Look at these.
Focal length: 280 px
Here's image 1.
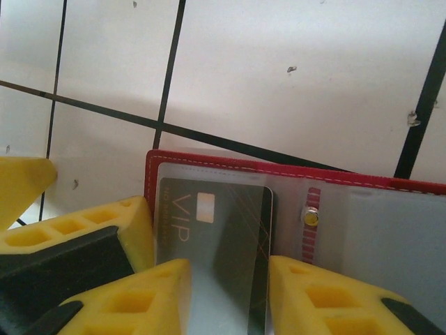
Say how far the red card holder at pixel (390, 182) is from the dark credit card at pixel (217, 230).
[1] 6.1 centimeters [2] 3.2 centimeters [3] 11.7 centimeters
[1]
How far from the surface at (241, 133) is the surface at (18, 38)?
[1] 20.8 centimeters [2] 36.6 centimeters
[1]
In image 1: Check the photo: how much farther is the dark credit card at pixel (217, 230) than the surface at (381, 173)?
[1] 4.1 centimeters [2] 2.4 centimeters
[2]
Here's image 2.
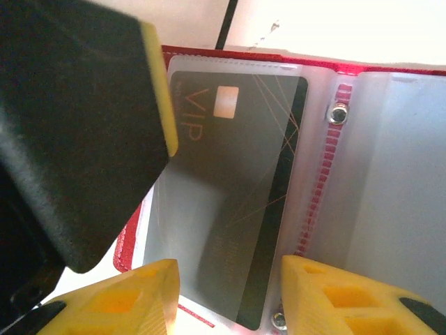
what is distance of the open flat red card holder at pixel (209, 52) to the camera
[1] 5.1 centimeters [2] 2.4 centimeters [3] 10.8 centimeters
[3]
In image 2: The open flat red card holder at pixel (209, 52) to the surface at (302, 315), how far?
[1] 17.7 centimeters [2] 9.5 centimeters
[2]
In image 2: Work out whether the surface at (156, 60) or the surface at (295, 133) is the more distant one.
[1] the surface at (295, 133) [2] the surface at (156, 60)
[1]
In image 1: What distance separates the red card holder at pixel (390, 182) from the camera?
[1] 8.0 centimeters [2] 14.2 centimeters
[1]
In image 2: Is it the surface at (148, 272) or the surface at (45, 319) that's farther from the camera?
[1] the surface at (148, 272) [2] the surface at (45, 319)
[1]
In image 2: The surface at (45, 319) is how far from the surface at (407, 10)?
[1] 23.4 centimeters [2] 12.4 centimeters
[2]
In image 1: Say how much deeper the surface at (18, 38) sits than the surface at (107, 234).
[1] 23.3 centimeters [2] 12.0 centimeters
[2]
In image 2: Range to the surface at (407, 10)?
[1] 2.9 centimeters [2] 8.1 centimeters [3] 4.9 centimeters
[2]
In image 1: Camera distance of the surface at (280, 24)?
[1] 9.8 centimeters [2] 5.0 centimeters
[1]
